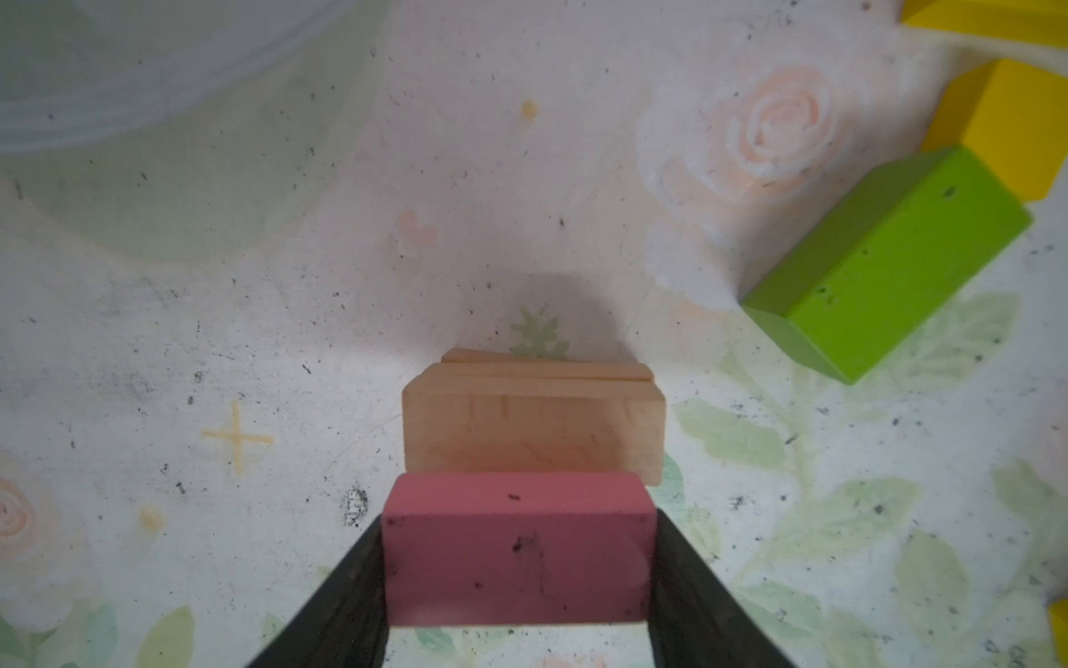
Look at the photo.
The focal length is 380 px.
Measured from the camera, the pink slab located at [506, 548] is 81 millimeters away.
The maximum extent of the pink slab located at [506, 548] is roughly 59 millimeters.
